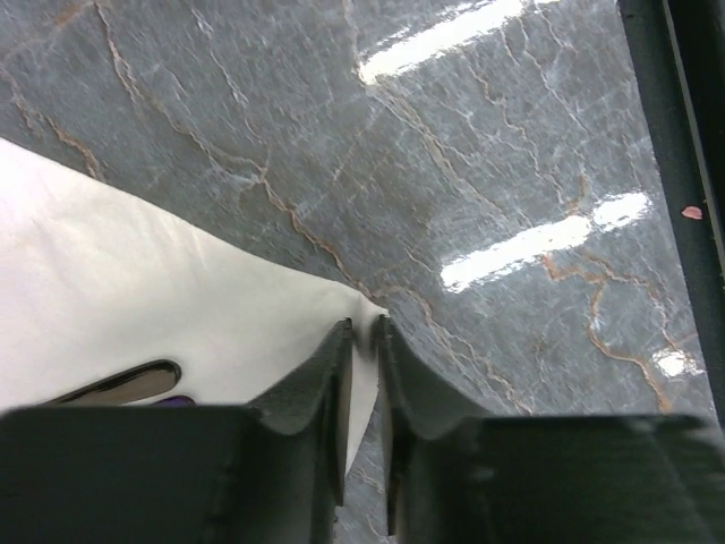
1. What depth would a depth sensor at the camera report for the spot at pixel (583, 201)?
14.0cm
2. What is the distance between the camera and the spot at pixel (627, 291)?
14.7cm
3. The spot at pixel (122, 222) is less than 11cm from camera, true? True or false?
false
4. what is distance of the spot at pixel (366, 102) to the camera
13.4cm
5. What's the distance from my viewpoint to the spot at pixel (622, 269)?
14.5cm
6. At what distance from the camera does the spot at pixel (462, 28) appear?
12.8cm
